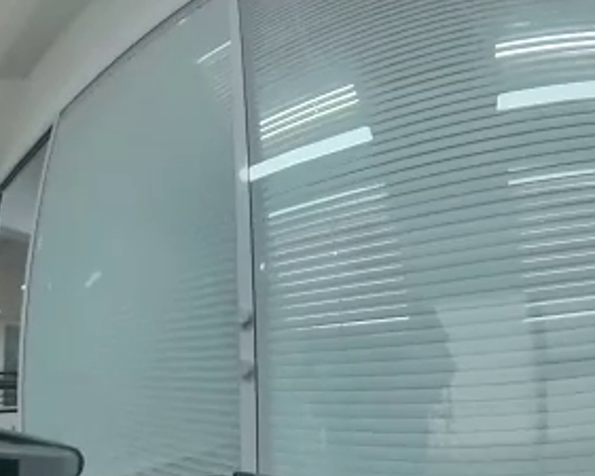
Point 384,134 vs point 109,328, which is nearer the lens?
Options: point 384,134 | point 109,328

point 384,134

Tell me if point 195,320 is beyond 200 cm from the camera.
Options: Yes | No

No

Is point 11,121 or is point 380,415 the farther one from the camera?
Options: point 11,121 | point 380,415

point 11,121

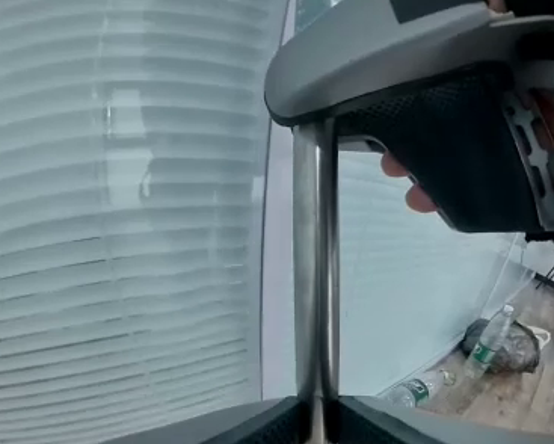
Point 429,334 vs point 156,251, which is nearer the lens?
Options: point 156,251 | point 429,334

point 156,251

Tell me if point 203,92 is beyond 10 cm from the camera.
Options: No | Yes

Yes

Is point 156,351 or is point 302,438 the farther one from the camera?
Options: point 302,438 | point 156,351

point 156,351

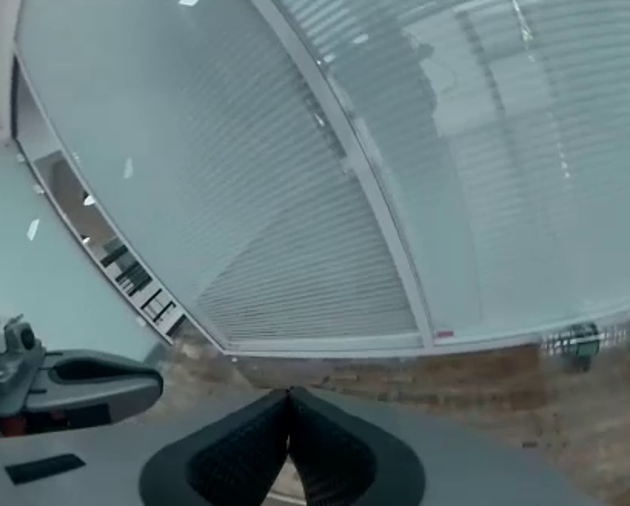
Point 430,252 vs point 113,403, which is nearer the lens?
Options: point 113,403 | point 430,252

point 113,403

Tell me if point 472,266 is beyond 90 cm from the camera.
Options: Yes | No

No

Is point 111,266 or is point 182,114 the farther one from the camera?
Options: point 182,114 | point 111,266

point 111,266

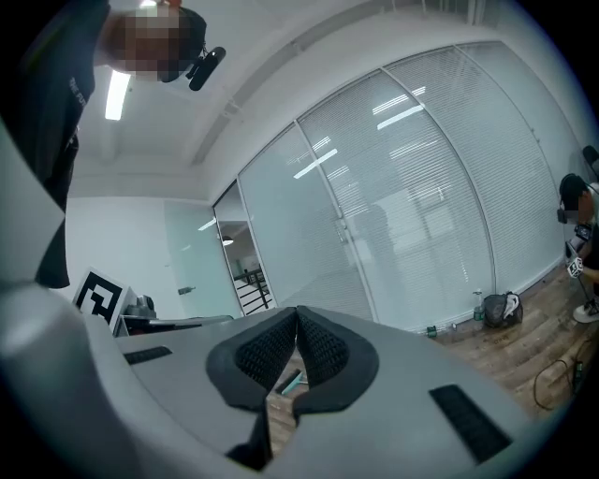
Point 210,233 vs point 414,287, which is nearer the lens?
Options: point 414,287 | point 210,233

point 414,287

Tell me if point 423,305 is beyond 52 cm from the camera.
Options: Yes | No

Yes

Is point 394,174 or is point 338,113 the farther one from the camera?
Options: point 394,174 | point 338,113

point 338,113

